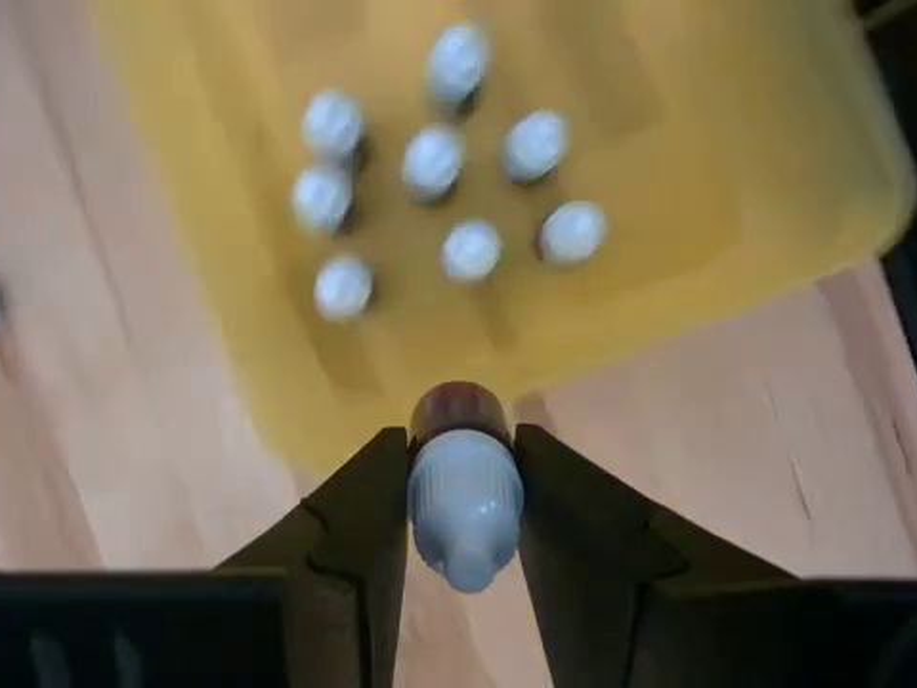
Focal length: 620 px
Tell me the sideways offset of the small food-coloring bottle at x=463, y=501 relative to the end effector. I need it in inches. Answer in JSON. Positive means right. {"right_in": -0.1}
